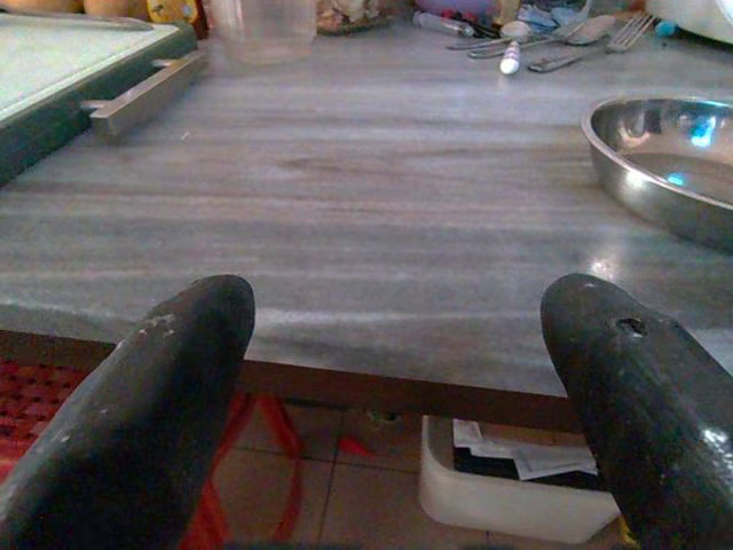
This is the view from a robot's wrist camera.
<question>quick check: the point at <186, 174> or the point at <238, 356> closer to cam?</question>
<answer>The point at <238, 356>.</answer>
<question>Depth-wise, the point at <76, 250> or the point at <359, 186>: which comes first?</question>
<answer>That's the point at <76, 250>.</answer>
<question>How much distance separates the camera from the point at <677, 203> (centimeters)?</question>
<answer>I'd estimate 18.3 cm.</answer>
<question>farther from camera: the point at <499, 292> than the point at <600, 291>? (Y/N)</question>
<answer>Y</answer>
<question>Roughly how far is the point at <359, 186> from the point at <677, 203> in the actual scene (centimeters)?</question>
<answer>13.4 cm</answer>
